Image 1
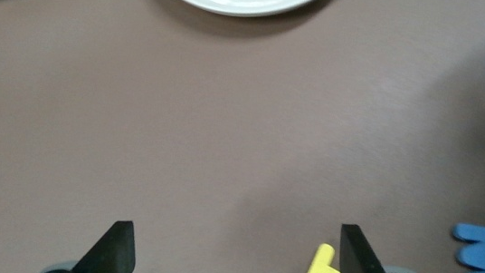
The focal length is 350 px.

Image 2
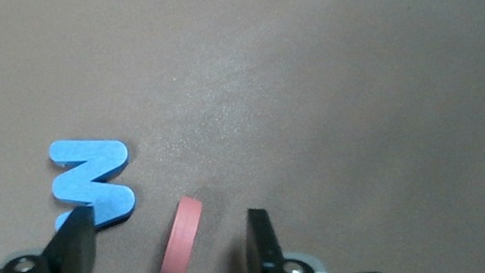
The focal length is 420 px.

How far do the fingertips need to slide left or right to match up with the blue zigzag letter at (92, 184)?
0.030 m to the left
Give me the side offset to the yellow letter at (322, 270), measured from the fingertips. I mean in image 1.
0.050 m to the right
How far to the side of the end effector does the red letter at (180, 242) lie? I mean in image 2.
0.005 m to the right
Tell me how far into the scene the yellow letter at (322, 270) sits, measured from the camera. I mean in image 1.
0.219 m
